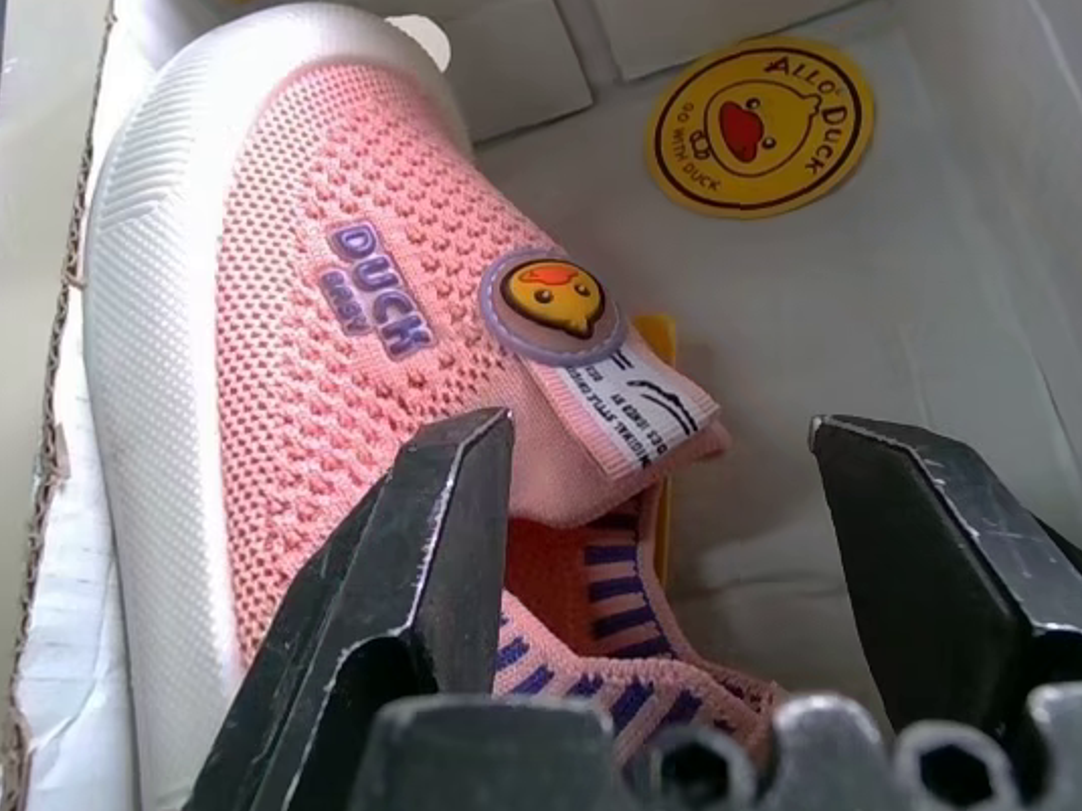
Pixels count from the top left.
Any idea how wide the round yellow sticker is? Looks like 47 mm.
